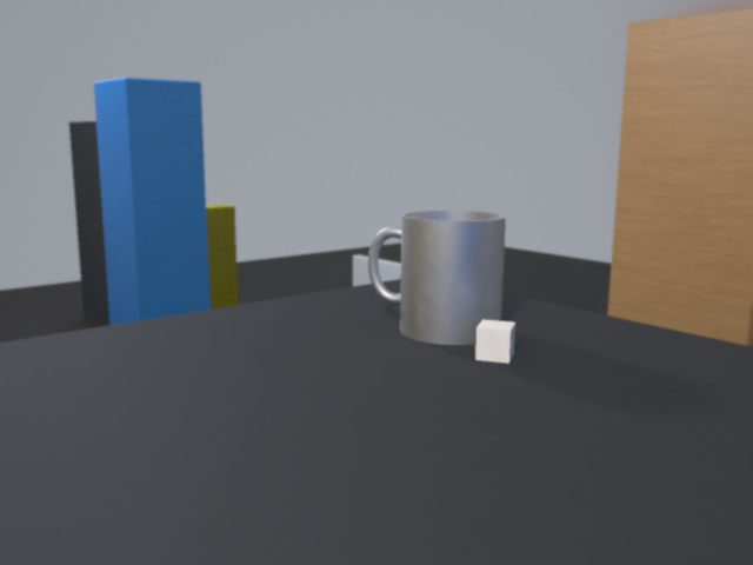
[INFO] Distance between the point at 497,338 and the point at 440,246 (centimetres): 9.1
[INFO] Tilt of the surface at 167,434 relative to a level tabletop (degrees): 0
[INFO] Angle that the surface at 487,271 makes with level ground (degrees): 90
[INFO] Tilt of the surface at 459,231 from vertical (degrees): 0
